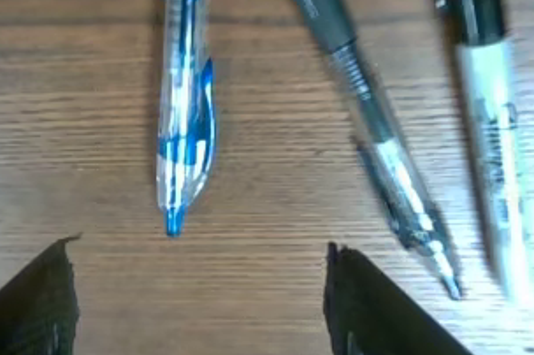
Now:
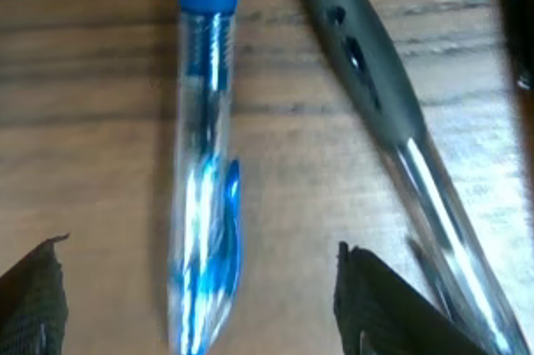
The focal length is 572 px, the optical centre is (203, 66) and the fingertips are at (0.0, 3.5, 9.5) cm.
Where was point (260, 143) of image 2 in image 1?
[230, 48]
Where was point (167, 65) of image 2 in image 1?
out of view
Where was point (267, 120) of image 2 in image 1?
[236, 29]
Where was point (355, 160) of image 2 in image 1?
[307, 66]
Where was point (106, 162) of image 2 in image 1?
[114, 57]
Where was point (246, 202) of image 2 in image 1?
[219, 96]
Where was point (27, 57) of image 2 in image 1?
out of view
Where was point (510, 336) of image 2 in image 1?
[431, 220]
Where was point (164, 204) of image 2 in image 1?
[156, 94]
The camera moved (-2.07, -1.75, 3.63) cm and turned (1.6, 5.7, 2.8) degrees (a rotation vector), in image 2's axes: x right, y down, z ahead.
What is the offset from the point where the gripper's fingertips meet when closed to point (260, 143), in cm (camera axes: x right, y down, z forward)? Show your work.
In image 1: (230, 48)
Lens distortion: small
With the camera's turn undone = (230, 48) rotated by (-1.6, -5.7, -2.8) degrees = (173, 64)
Parallax in x = 173 - 260 = -87 px
Pixels from centre = 173 - 203 = -30 px
Depth = (focal length * move right - pixels from centre * move ahead) / parallax = (572 * (-2.07) - (-30) * 3.63) / (-87) = (-1184.04 - (-108.9)) / (-87) = -1075.14 / (-87) = 12.4 cm
Right of the camera = (x - centre x) * depth / focal length = (260 - 203) * 12.4 / 572 = 1.2 cm
Down from the camera = (y - centre y) * depth / focal length = (143 - 66) * 12.4 / 572 = 1.7 cm
From the fingertips = (right, down, depth) - fingertips = (1.2, 1.7, 12.4) - (0.0, 3.5, 9.5) = (1.2, -1.8, 2.9) cm
Between the fingers? no
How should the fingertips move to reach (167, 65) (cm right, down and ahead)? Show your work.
In image 1: out of view, so can't triangulate
Depth by eye: about 11.8 cm
Right of the camera = (x - centre x) * depth / focal length = (167 - 203) * 11.8 / 572 = -0.7 cm
Down from the camera = (y - centre y) * depth / focal length = (65 - 66) * 11.8 / 572 = 0.0 cm
From the fingertips = (right, down, depth) - fingertips = (-0.7, 0.0, 11.8) - (0.0, 3.5, 9.5) = (-0.7, -3.5, 2.3) cm
Between the fingers? no
